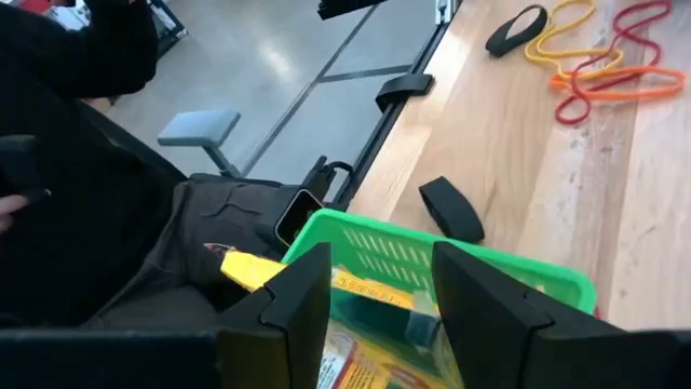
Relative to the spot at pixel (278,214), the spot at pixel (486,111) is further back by 4 cm.
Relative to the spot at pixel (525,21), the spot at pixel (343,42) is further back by 211 cm.
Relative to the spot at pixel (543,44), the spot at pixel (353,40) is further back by 209 cm.
